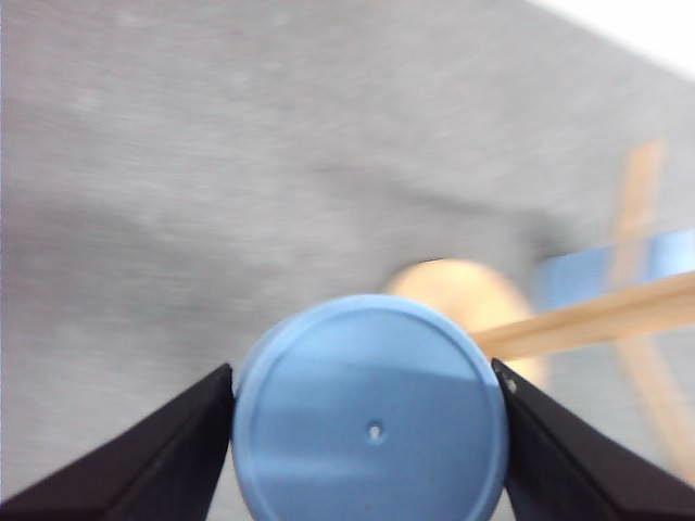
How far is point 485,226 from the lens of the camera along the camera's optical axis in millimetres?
436

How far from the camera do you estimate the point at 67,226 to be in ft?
0.915

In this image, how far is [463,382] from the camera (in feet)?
0.348

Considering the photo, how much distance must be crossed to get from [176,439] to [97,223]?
0.237m

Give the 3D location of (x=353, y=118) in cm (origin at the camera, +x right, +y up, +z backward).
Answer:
(-0.7, 11.5, -40.2)

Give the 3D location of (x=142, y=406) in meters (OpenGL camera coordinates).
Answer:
(-0.119, -0.079, -0.269)

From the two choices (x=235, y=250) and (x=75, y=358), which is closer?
(x=75, y=358)

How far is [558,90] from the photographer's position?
554mm

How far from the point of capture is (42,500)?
7.0 centimetres

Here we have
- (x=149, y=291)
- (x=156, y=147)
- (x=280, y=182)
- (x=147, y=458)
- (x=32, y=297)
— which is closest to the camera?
(x=147, y=458)

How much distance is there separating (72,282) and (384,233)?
0.691 ft

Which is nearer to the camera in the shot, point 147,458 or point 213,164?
point 147,458

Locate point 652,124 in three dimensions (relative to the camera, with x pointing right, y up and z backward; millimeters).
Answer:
(367, 172, -626)

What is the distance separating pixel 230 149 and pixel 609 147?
0.439 m

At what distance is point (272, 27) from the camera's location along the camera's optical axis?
0.391m

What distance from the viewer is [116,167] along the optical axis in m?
0.301

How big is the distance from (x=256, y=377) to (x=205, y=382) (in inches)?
0.75

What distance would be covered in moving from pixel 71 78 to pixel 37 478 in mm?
228

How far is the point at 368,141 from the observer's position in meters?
0.403

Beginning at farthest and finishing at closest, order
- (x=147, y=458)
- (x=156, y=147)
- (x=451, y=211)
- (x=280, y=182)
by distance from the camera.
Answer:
(x=451, y=211) → (x=280, y=182) → (x=156, y=147) → (x=147, y=458)

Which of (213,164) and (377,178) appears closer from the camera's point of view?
(213,164)

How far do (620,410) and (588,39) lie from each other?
44.6 cm

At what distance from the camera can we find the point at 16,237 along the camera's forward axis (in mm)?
265
